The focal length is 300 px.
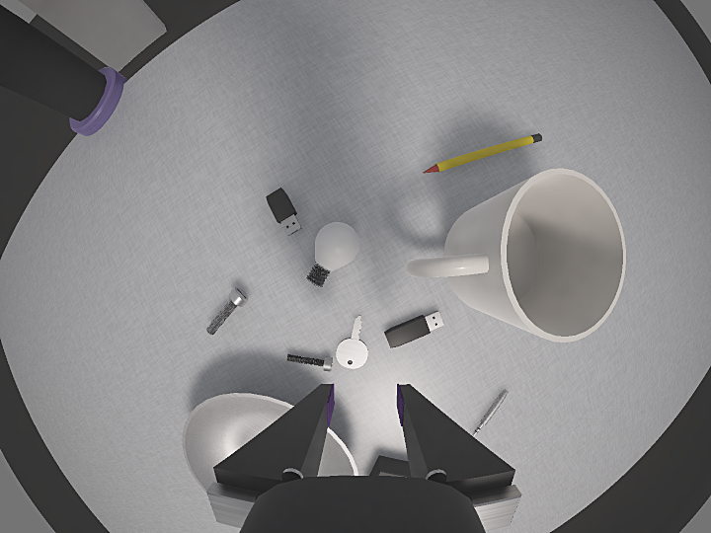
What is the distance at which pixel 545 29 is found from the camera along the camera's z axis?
211 mm

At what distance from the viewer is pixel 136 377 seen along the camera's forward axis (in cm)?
23.0

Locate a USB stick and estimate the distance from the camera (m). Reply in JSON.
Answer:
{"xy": [283, 211], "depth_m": 0.213}

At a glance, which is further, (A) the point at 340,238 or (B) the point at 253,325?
(B) the point at 253,325

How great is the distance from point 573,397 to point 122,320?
1.486 ft

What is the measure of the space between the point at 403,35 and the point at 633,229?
11.98 inches

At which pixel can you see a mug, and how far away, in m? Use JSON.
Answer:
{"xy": [543, 256], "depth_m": 0.204}

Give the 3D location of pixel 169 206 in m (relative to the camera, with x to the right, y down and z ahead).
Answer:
(-0.167, -0.054, 0.226)

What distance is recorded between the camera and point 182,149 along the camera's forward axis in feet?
0.740

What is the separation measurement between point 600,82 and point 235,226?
16.54 inches

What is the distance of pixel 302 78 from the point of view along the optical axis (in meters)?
0.221

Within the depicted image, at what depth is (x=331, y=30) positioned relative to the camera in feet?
0.721

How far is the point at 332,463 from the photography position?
8.35 inches

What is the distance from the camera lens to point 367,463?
0.731 ft

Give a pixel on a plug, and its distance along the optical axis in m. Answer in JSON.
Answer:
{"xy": [413, 329], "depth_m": 0.212}

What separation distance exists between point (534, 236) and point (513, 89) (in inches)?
5.54

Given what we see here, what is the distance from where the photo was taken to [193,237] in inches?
8.88

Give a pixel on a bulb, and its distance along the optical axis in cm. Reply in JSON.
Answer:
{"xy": [333, 251], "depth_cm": 19.2}

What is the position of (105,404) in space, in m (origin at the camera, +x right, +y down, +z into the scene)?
(-0.294, 0.162, 0.233)

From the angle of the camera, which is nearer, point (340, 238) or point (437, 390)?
point (340, 238)

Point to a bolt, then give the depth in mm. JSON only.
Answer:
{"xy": [312, 361], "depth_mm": 215}

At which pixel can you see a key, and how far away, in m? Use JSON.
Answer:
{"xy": [353, 348], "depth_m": 0.218}

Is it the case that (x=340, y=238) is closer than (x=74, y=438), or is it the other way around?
(x=340, y=238)
